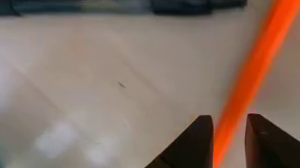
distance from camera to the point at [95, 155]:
17.0 cm
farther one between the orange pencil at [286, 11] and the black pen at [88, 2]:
The black pen
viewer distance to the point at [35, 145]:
19.0 cm
